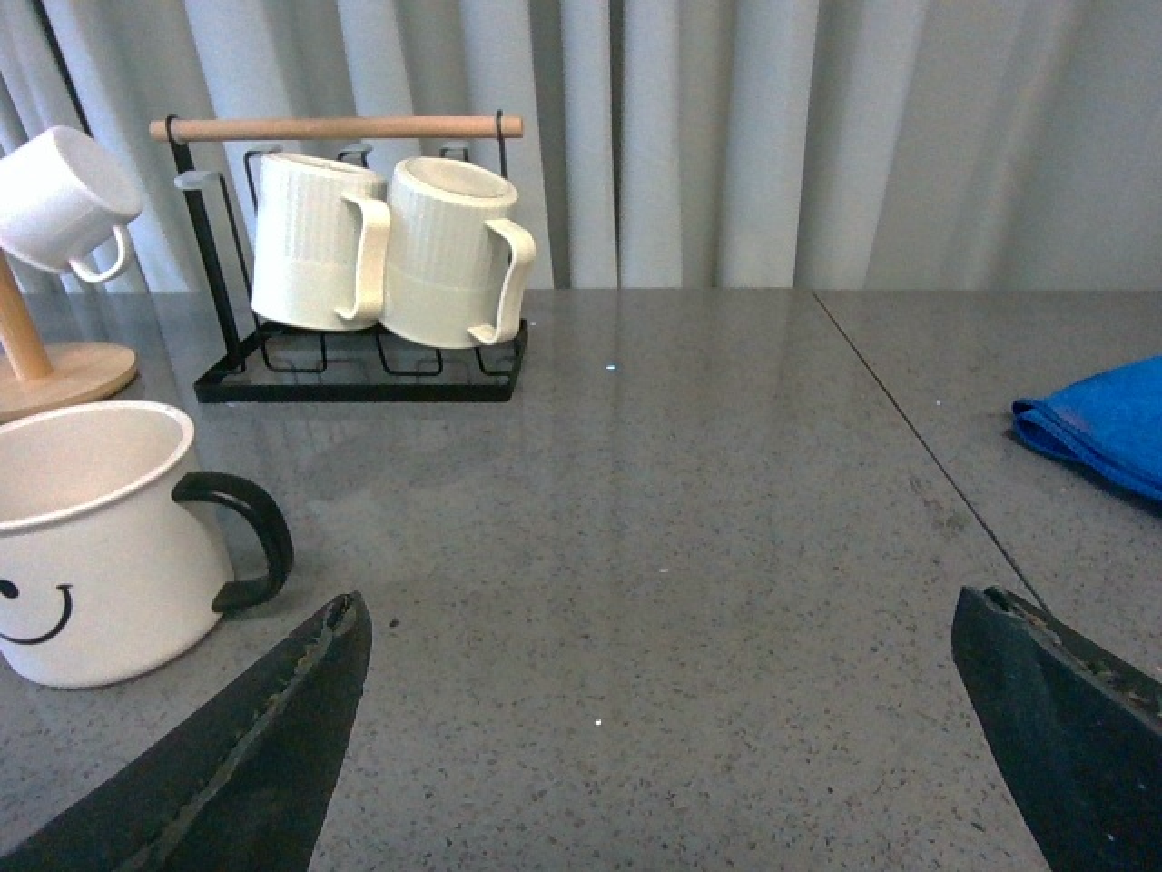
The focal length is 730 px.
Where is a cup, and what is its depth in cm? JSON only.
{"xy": [115, 562], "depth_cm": 26.4}
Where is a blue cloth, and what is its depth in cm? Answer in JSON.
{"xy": [1099, 422], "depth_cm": 40.1}
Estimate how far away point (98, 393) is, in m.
0.520
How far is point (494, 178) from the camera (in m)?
0.453
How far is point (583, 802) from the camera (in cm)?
24.2
